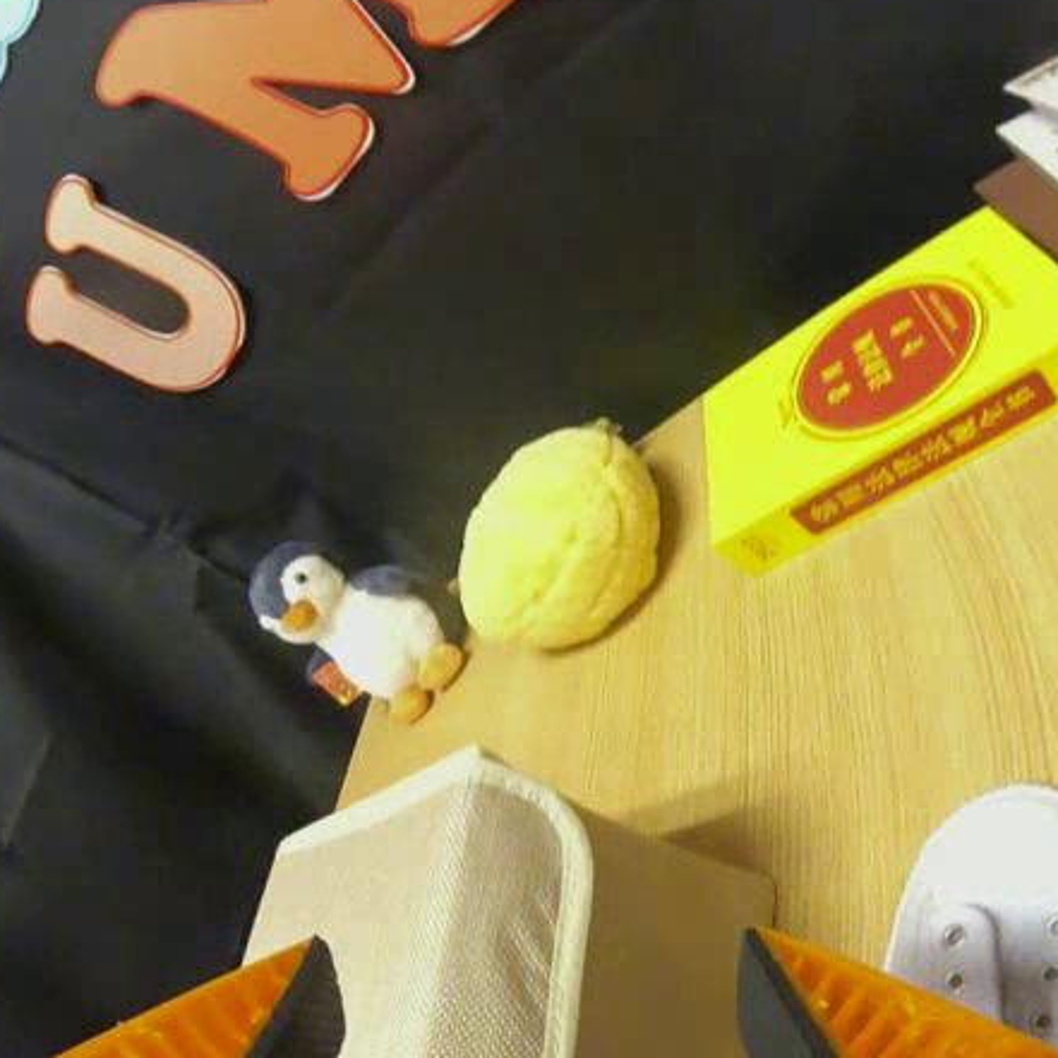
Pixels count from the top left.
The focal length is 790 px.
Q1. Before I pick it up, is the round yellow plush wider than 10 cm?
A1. Yes

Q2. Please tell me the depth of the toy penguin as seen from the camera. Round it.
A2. About 72 cm

